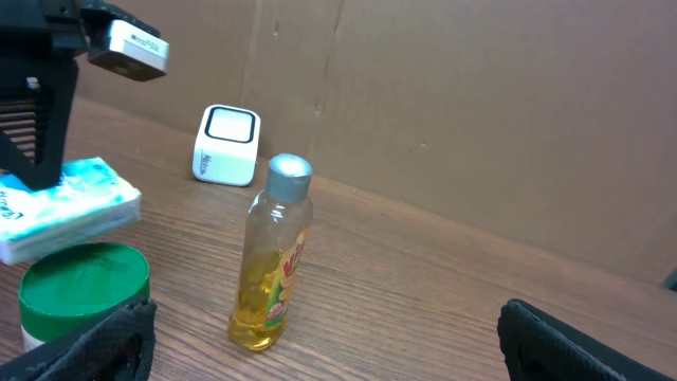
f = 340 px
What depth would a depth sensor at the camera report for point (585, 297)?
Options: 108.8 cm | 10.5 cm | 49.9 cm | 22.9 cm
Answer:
49.9 cm
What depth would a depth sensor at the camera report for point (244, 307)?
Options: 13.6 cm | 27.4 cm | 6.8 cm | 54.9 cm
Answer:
27.4 cm
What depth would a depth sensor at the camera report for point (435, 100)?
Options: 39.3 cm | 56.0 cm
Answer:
56.0 cm
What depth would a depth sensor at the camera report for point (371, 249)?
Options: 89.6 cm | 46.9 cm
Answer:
46.9 cm
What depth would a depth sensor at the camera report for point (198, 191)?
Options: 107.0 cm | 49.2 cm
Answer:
49.2 cm
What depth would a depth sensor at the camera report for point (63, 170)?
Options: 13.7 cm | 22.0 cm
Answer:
22.0 cm
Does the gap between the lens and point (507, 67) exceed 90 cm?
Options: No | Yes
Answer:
No
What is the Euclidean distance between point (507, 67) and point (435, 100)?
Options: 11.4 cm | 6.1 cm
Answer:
11.4 cm
